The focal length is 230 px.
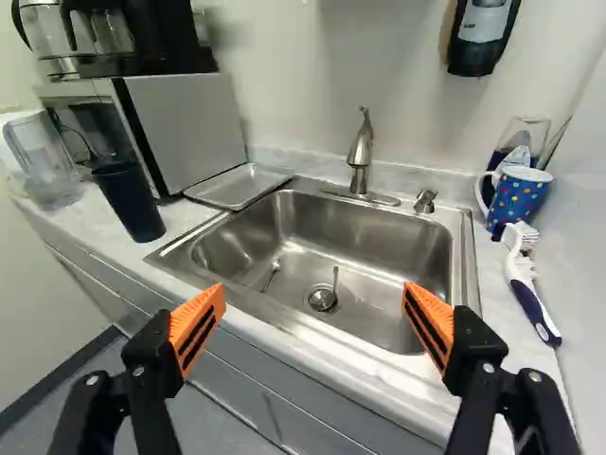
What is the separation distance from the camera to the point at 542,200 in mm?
469

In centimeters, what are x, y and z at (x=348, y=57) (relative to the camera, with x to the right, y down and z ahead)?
(9.8, -49.1, 60.7)

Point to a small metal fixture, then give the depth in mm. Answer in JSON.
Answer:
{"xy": [426, 201], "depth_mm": 597}

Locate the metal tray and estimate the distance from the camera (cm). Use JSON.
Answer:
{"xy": [238, 185], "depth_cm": 78.3}

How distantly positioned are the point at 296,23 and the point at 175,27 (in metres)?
0.320

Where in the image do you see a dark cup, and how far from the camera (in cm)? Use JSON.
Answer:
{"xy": [130, 201], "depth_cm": 45.2}

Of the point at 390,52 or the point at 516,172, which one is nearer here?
the point at 516,172

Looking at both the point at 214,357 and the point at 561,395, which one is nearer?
the point at 561,395

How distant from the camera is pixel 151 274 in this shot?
17.18 inches

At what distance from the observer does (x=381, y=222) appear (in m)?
0.644

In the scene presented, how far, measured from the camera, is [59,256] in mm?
828

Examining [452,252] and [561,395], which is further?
[452,252]

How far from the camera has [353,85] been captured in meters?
0.640

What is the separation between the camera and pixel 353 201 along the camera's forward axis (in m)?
0.670

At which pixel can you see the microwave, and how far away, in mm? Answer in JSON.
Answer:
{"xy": [185, 124], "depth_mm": 629}

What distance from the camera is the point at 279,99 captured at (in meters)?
0.754

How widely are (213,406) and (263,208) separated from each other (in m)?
0.866

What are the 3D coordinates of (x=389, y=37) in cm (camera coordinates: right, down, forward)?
(19.1, -49.6, 54.8)

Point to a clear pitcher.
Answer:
(47, 161)

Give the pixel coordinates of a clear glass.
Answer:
[525, 134]

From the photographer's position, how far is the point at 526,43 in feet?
1.459

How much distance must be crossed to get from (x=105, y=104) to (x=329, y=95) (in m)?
0.580

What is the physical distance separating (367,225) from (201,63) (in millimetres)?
686
